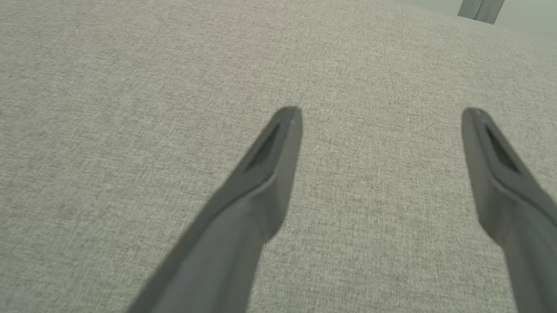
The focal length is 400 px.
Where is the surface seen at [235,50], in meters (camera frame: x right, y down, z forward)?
(-0.031, -0.077, 0.295)

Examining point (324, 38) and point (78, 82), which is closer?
point (78, 82)

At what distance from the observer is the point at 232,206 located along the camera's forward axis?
80 millimetres

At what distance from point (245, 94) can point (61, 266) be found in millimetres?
128

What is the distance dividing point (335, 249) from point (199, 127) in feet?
0.346

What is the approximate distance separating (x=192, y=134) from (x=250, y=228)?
0.165 meters

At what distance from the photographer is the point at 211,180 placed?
21.8cm

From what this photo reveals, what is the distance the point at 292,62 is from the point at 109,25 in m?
0.137

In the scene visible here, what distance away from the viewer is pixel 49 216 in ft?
0.672

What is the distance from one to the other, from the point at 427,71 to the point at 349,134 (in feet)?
0.348

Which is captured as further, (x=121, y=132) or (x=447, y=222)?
(x=121, y=132)

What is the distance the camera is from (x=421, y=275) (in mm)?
187

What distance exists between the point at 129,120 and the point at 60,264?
84mm

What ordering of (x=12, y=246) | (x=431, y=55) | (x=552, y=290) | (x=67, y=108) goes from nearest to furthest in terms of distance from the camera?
(x=552, y=290)
(x=12, y=246)
(x=67, y=108)
(x=431, y=55)

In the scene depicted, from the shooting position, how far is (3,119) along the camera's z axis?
24.2cm

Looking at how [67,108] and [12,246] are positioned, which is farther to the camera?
[67,108]

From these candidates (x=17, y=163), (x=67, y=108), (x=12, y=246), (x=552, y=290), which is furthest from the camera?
(x=67, y=108)

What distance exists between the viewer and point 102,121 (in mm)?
243

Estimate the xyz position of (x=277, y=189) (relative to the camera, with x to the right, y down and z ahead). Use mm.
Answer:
(0, 7, 87)

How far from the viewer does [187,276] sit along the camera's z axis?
0.071 m

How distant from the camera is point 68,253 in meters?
0.195

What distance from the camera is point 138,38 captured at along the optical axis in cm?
30.1

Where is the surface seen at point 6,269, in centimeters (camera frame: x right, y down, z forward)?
(-10.8, 4.5, 19.1)
